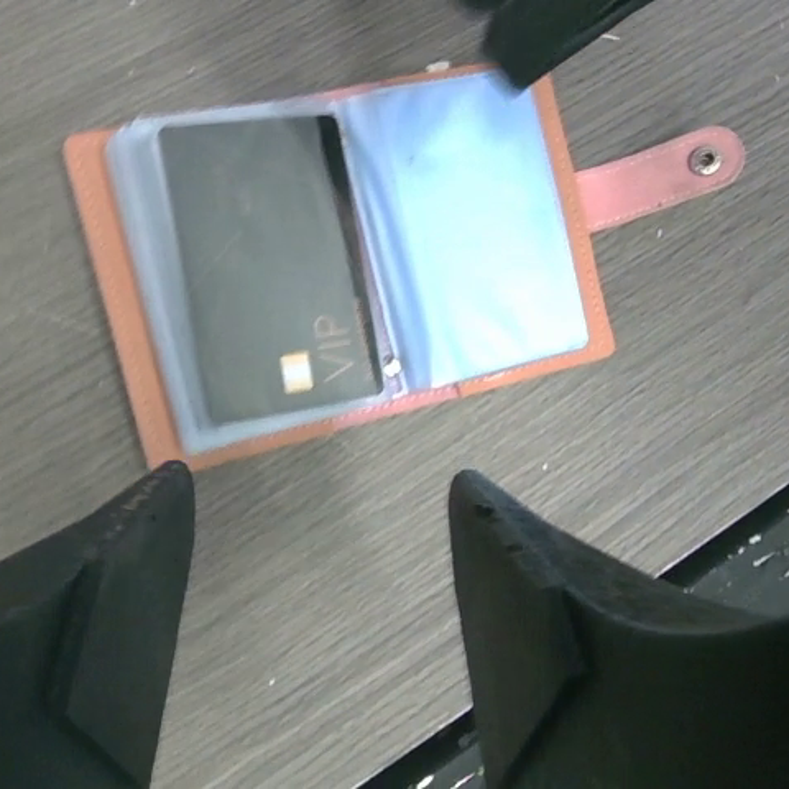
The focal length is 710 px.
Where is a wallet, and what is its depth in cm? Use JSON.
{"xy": [337, 234], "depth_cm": 21.1}
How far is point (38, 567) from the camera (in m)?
0.090
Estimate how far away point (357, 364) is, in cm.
21.3
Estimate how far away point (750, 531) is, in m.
0.261
